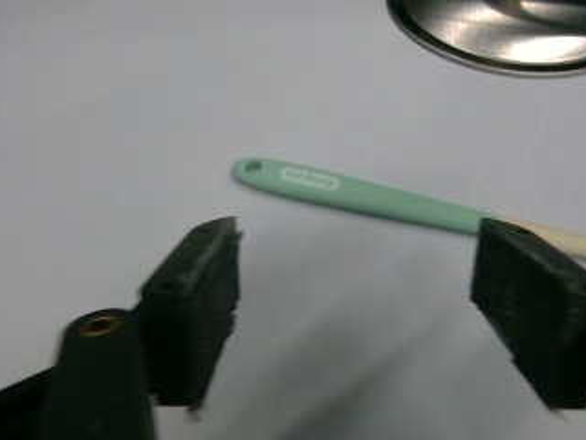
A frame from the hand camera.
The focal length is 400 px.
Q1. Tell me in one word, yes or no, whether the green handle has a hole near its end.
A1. Yes

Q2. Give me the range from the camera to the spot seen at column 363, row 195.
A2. 16.0 cm.

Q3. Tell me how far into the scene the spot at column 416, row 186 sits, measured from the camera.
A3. 16.7 cm.

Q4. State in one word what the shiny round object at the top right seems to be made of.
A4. Metal

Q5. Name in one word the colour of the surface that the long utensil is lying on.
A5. White

